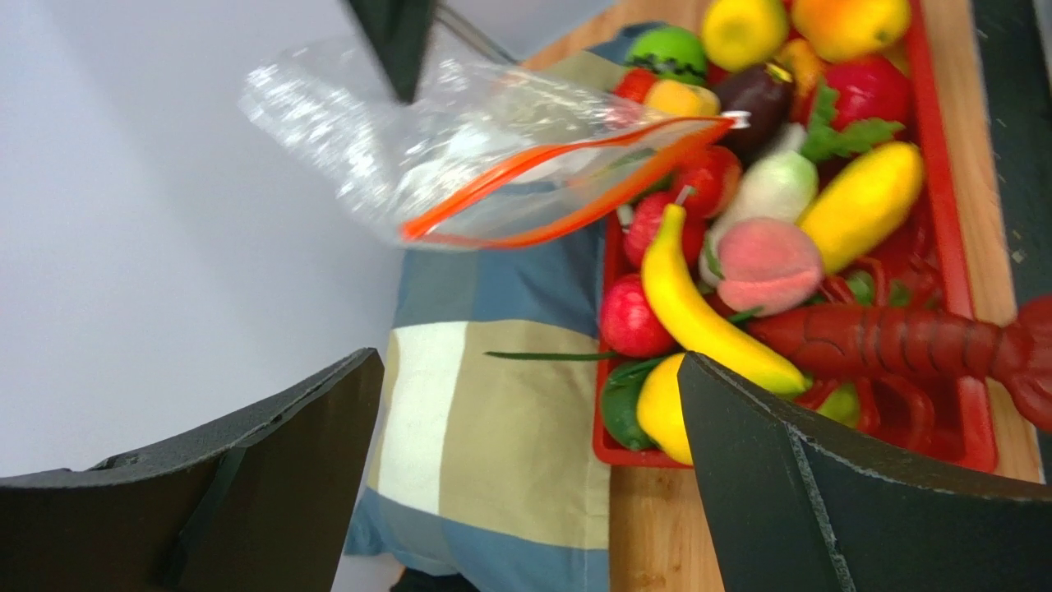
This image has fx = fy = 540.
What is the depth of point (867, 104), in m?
0.39
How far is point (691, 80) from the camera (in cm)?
51.2
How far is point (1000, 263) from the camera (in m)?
0.38
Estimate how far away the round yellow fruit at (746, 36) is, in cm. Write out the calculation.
Real size ≈ 7.6 cm
Endpoints: (700, 36), (787, 36)
Size in pixels = 787 - 700 = 87 px
Depth = focal length · real size / size in pixels = 540 · 7.6 / 87 = 47.2 cm
